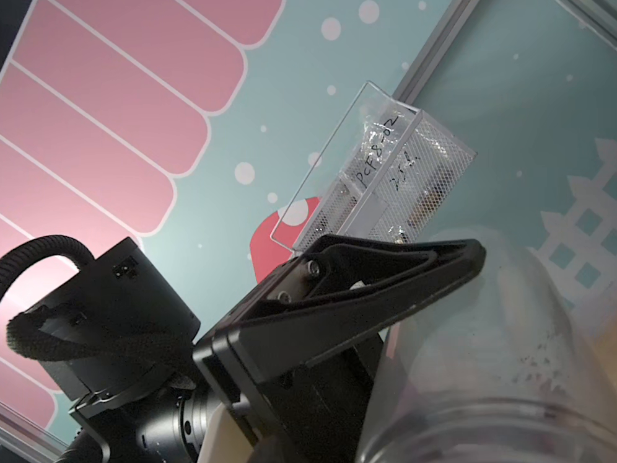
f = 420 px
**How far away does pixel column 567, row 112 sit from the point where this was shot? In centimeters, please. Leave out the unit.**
56.0

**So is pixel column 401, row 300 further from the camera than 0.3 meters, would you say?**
No

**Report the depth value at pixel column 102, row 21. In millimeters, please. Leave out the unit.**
632

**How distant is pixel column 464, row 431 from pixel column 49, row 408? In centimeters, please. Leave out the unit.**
87.4

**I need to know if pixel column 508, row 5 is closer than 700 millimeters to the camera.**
Yes

